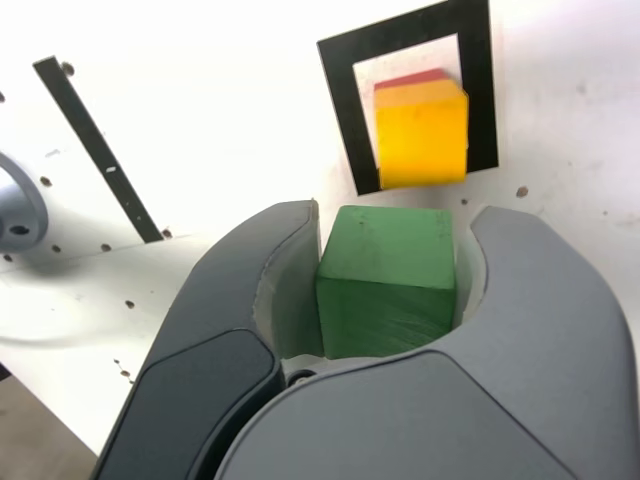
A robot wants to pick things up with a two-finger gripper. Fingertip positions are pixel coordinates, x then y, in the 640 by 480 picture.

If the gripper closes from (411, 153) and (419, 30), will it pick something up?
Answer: No

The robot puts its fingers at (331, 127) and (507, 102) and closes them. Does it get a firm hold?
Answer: Yes

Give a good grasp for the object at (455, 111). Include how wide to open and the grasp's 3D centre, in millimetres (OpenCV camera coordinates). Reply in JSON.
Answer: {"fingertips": [[356, 133], [478, 121]], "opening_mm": 62, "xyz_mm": [51, -59, 202]}

